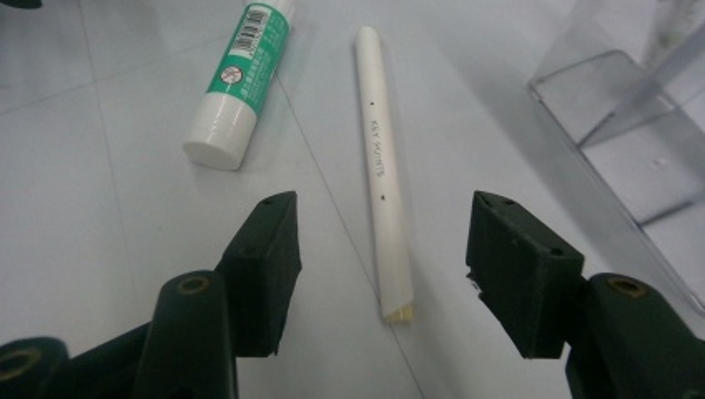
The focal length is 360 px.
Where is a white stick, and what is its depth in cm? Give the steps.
Pixel: (388, 213)
Edges: (369, 175), (396, 172)
Size in the image = sqrt((396 - 369)^2 + (175 - 172)^2) = 27 px
True size: about 1.1 cm
Distance = focal length * true size / size in the image = 360 * 1.1 / 27 = 14.7 cm
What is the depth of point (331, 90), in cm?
18.5
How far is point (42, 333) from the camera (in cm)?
14.6
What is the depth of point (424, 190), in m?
0.16
